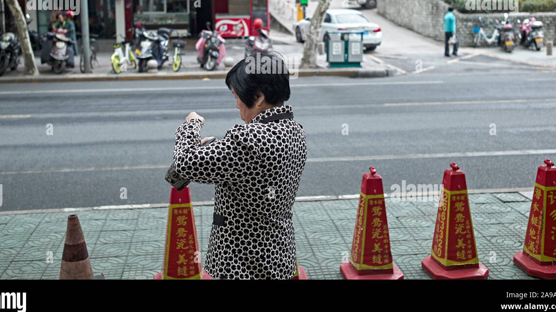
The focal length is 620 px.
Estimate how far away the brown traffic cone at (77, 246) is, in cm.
372.3
